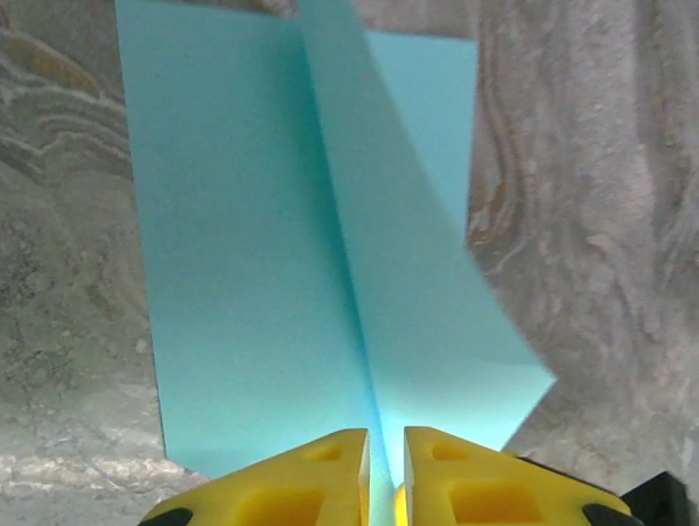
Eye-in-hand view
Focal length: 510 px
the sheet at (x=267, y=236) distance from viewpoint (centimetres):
12.6
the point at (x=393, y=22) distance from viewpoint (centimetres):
13.6
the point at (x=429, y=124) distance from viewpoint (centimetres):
15.1
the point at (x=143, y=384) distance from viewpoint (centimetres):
11.5
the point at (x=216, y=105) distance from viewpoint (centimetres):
11.3
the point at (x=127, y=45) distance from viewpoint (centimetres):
10.0
